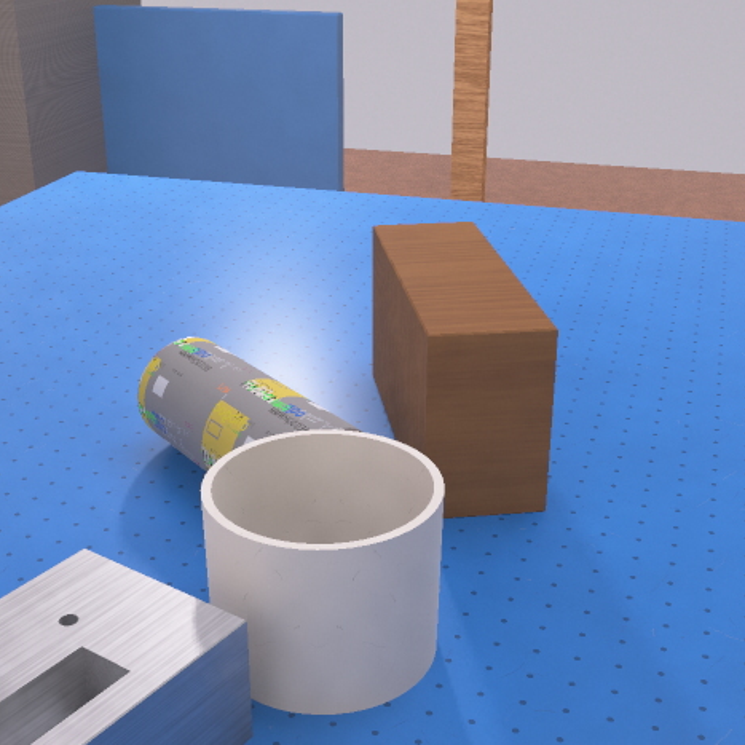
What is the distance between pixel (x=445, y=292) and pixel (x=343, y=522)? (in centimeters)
12
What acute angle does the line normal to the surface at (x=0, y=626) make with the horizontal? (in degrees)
90
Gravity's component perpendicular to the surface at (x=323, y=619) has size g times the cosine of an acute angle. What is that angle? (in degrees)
89
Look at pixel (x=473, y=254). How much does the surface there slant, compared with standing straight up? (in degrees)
90
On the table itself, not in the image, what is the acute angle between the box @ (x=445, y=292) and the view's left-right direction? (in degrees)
82
